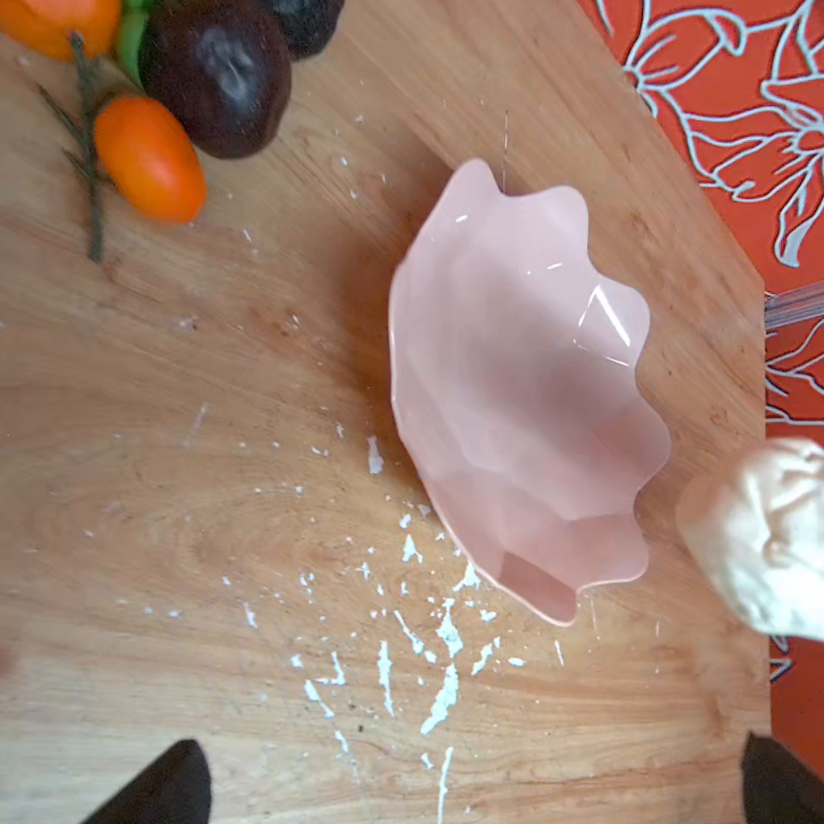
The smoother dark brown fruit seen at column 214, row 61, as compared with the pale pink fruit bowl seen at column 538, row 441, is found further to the left in the image.
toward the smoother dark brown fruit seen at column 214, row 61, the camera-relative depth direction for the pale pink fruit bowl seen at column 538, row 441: closer
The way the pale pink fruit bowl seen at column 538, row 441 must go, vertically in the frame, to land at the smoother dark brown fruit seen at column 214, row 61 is up.
